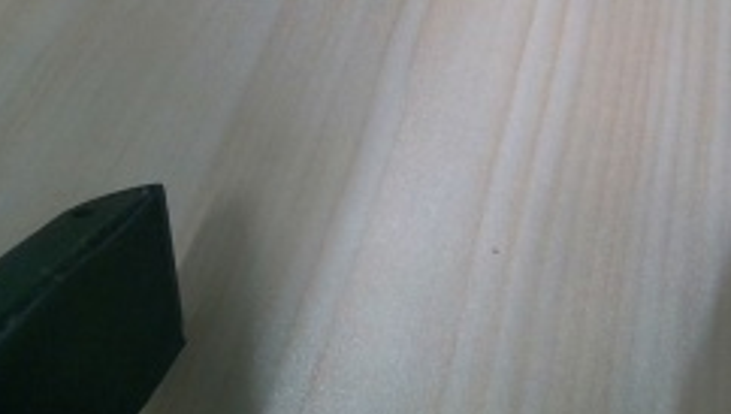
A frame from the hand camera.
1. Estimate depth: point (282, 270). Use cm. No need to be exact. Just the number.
10
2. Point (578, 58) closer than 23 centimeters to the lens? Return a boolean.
true
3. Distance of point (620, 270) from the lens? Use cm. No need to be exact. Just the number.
10
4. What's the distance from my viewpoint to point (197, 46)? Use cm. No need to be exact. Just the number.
12
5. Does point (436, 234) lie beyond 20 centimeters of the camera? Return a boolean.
false
